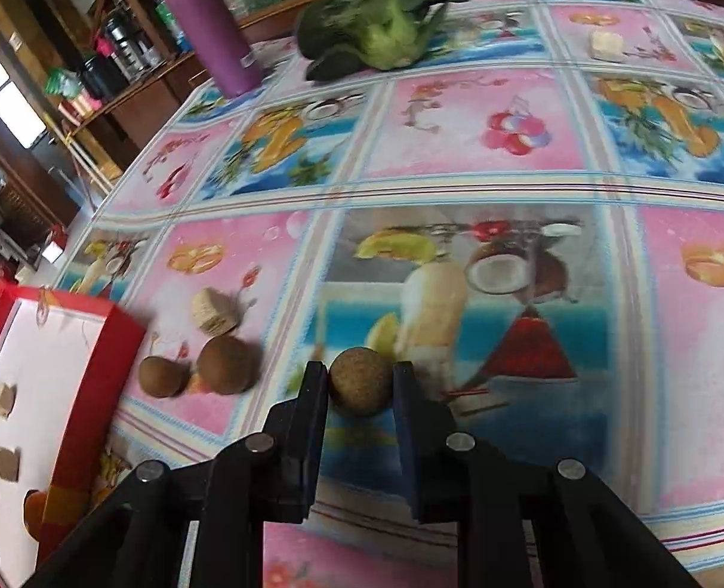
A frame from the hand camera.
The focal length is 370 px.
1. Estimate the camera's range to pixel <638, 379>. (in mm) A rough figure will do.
approximately 99 mm
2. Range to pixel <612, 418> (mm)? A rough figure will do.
approximately 97 mm
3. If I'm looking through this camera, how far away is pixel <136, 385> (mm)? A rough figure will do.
approximately 176 mm
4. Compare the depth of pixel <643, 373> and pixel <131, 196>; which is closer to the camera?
pixel <643, 373>
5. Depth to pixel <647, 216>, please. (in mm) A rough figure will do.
approximately 127 mm
